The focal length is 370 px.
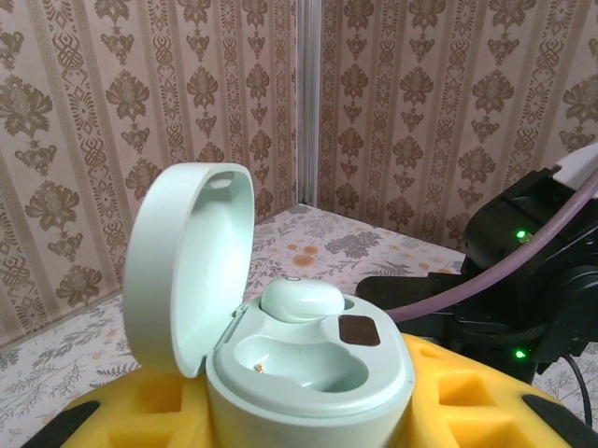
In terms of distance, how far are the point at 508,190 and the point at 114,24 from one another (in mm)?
554

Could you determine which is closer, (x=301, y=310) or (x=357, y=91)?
(x=301, y=310)

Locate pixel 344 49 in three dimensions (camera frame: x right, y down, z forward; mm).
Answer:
(91, -380, 783)

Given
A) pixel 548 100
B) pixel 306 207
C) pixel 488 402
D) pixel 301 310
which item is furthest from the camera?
pixel 306 207

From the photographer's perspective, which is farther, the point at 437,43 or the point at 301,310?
the point at 437,43

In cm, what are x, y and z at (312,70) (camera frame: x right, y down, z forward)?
(2.4, -35.3, 83.0)

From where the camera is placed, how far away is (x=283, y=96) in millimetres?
828

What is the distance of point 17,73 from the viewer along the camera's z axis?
44.3 centimetres

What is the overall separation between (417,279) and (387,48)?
63.1 cm

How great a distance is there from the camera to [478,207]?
2.373ft

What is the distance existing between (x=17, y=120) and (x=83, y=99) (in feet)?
0.28

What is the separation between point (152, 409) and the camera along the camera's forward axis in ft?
0.22

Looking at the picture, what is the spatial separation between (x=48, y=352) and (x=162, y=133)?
36.7cm

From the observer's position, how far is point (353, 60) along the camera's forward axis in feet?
2.56

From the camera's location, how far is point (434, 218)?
79.0 cm

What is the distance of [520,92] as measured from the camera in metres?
0.61

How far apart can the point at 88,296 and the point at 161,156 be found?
26.1cm

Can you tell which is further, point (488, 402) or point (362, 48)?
point (362, 48)

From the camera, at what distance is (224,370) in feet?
0.20

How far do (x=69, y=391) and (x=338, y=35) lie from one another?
0.79m

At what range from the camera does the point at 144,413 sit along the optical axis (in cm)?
6.4

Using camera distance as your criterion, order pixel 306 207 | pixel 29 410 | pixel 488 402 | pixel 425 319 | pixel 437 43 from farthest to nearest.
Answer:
1. pixel 306 207
2. pixel 437 43
3. pixel 29 410
4. pixel 425 319
5. pixel 488 402

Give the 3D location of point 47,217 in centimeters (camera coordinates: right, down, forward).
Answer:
(-36.1, -0.9, 51.1)
